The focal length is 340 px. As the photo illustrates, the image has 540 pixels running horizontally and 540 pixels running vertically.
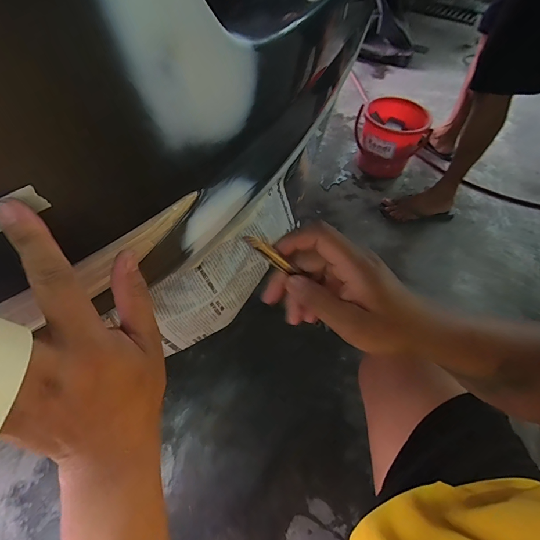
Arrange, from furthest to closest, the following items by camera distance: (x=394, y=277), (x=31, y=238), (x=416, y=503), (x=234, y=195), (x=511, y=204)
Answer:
(x=511, y=204), (x=416, y=503), (x=234, y=195), (x=394, y=277), (x=31, y=238)

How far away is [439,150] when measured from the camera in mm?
1442

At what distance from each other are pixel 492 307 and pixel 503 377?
2.808 ft

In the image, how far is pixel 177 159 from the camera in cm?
24.7

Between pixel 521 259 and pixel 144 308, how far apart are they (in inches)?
52.28

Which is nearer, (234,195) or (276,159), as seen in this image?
(234,195)

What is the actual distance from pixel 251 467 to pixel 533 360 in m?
0.63

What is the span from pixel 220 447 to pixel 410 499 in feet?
1.62

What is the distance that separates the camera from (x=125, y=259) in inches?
8.71

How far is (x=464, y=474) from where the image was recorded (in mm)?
497

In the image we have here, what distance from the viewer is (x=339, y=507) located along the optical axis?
72.8 cm

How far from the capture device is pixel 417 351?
319mm

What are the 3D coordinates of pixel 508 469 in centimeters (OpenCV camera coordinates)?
(33.6, 28.1, 47.9)

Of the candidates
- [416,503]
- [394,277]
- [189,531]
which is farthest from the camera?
[189,531]

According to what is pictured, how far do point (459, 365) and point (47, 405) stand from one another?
0.34 meters

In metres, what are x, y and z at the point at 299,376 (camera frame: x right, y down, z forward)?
(0.077, 0.279, 0.888)

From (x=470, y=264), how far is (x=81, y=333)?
1.23m

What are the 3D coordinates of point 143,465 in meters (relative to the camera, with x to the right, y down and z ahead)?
(-0.081, 0.125, 0.218)

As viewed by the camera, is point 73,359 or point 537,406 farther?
point 537,406

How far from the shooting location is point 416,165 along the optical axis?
143.6cm

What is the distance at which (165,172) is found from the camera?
0.25 m

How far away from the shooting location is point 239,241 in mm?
390

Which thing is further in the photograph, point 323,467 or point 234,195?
point 323,467
